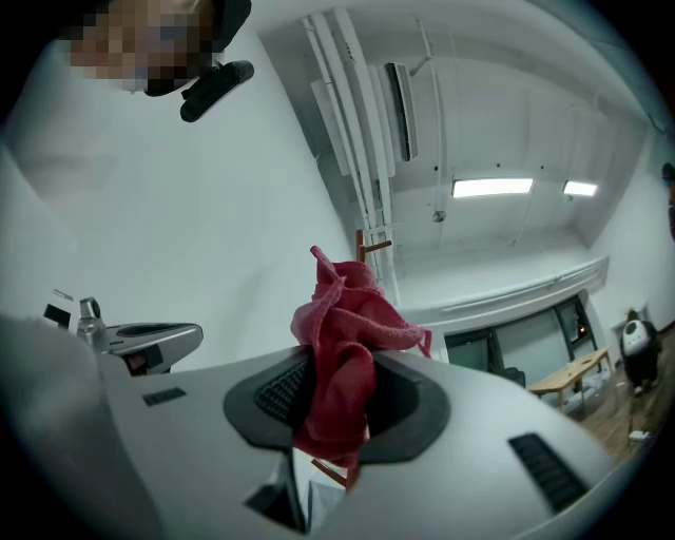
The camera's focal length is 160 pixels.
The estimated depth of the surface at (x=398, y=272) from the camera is 237 centimetres.
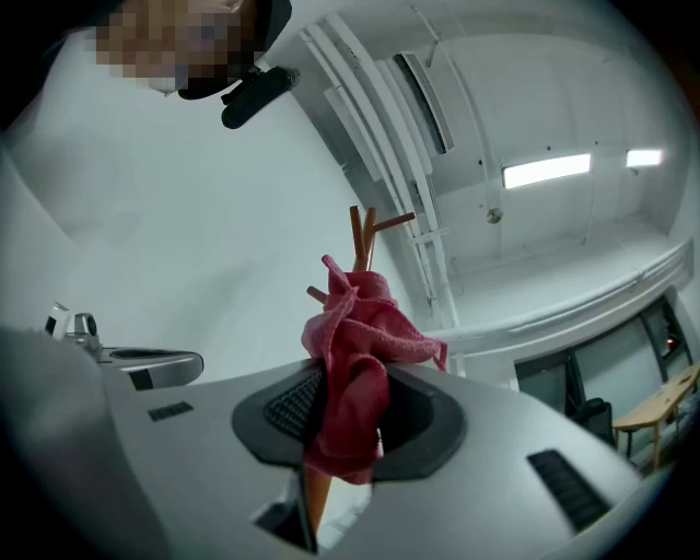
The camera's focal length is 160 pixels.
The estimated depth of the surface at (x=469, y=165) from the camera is 125 centimetres.
